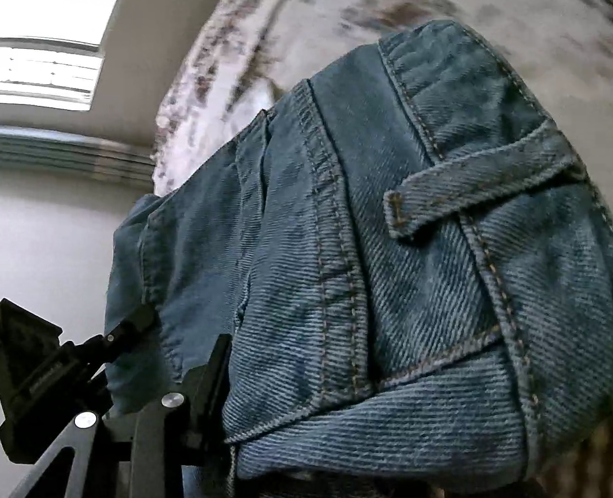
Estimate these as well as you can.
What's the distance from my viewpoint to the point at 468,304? Roughly 52 mm
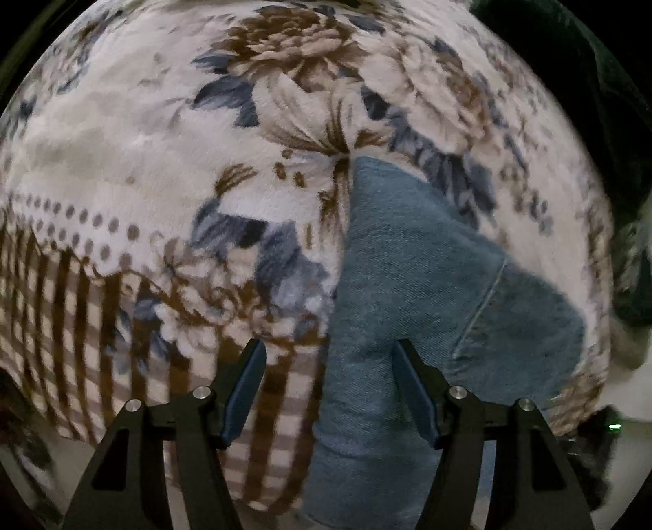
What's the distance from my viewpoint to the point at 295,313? Roughly 151 mm
